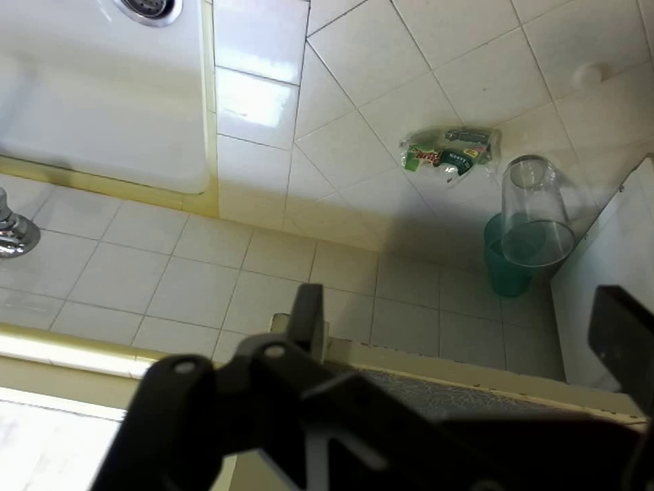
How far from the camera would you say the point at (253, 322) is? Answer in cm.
74.5 cm.
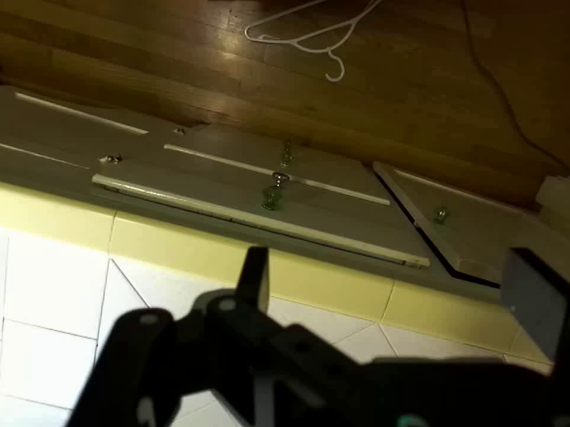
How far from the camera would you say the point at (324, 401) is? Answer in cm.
7.7 cm.
